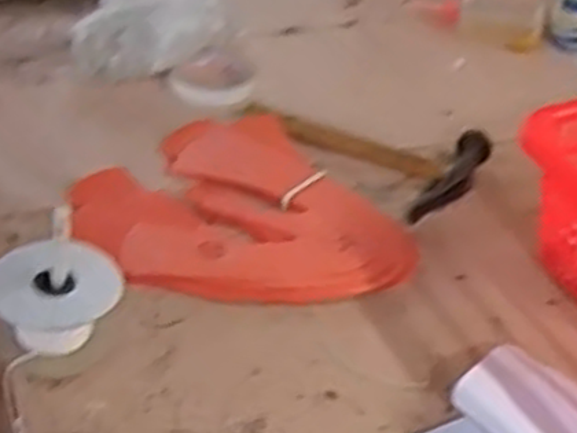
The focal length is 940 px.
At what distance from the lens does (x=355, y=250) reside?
762 millimetres

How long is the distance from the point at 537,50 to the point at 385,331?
52.0 cm

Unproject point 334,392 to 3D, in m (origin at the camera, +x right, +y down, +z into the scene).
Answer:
(0.033, 0.124, 0.664)

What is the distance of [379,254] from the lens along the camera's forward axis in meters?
0.766

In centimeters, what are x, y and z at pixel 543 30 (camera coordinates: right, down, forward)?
(29.5, -21.5, 109.3)

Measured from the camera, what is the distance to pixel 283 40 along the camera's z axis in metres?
1.060

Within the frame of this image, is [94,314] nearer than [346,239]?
Yes

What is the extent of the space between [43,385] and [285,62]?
20.07 inches

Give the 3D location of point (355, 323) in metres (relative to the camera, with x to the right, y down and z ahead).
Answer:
(0.051, 0.081, 0.713)

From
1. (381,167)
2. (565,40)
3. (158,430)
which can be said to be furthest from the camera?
(565,40)

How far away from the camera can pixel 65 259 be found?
0.661 m

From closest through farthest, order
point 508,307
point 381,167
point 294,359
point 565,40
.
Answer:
1. point 294,359
2. point 508,307
3. point 381,167
4. point 565,40

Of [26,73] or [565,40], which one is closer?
[26,73]

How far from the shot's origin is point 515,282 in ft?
2.554

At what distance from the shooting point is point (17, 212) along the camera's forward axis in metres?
0.758

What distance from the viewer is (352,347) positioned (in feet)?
2.283

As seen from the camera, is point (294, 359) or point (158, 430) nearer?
point (158, 430)

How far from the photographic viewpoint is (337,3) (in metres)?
1.137

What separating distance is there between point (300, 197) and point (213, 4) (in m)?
0.282

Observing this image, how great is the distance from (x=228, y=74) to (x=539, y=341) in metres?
0.444

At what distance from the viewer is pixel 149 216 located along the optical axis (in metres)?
0.774

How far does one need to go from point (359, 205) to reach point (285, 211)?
0.064m

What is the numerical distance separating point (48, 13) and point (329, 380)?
1.867ft
